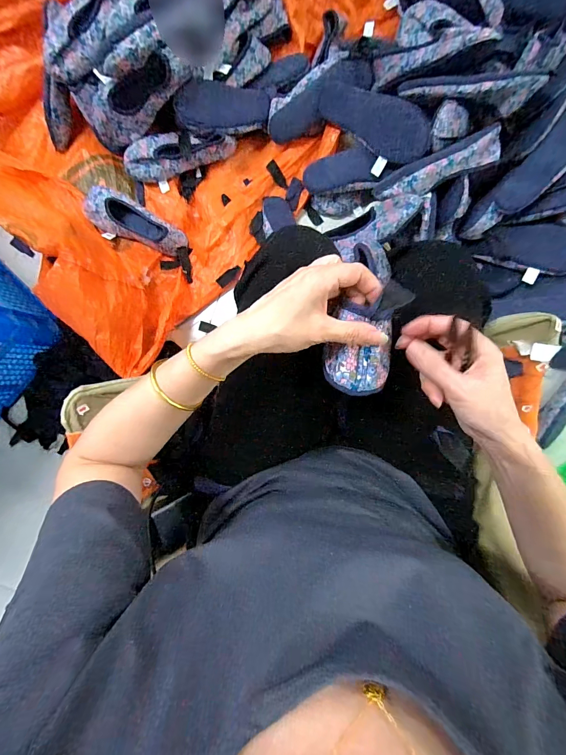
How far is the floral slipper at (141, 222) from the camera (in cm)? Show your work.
Edges: (85, 196), (176, 256)
Actual size across the view ≈ 25.4 cm
Size in the image = √((176 − 85)² + (256 − 196)²) = 109 px
Focal length ≈ 330 px
Depth = focal length × actual size / size in the image = 330 × 25.4 / 109 = 76.9 cm
